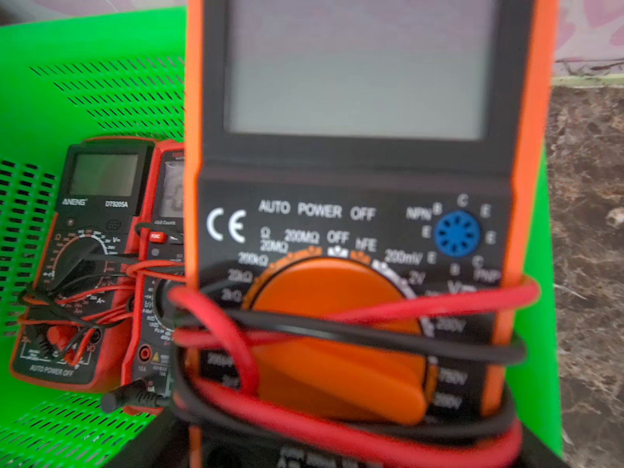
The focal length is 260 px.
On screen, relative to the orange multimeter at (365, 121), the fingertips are lower.
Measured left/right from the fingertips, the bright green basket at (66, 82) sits 7.6 inches to the left.
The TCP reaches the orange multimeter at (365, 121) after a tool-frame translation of 0.3 inches to the right, 3.3 inches up and 0.1 inches back.
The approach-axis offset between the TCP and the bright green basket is 5.9 inches.
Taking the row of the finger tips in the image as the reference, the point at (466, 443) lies below it.
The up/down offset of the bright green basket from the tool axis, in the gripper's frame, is 3.8 inches up.
